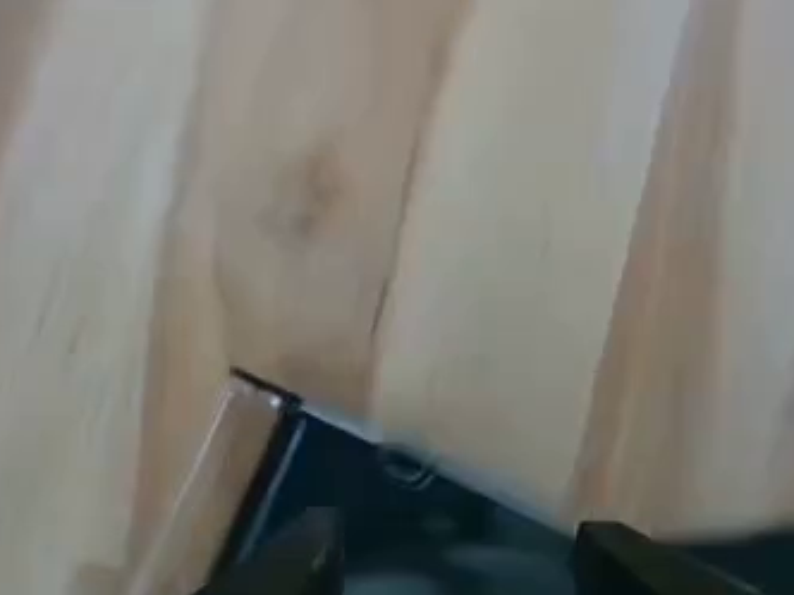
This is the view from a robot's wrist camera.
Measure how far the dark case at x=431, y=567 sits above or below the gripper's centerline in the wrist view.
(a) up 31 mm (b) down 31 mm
b
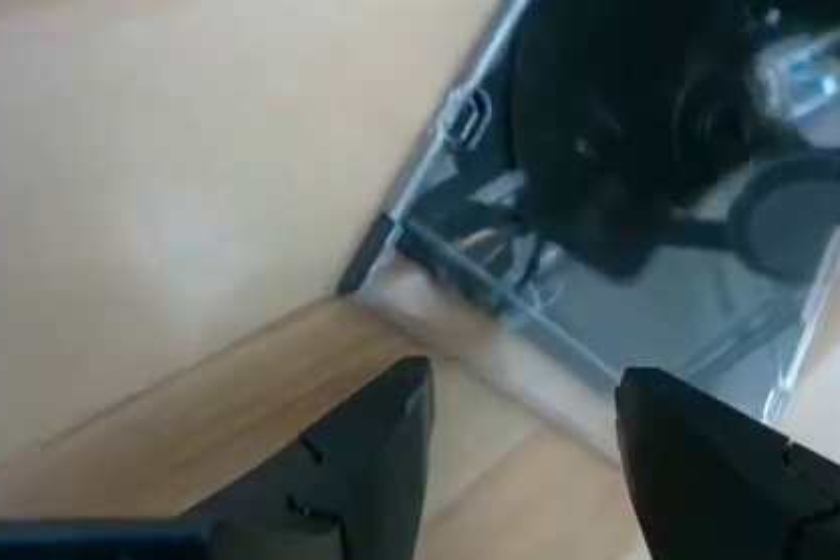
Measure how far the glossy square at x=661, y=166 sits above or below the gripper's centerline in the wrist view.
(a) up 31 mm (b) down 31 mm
a
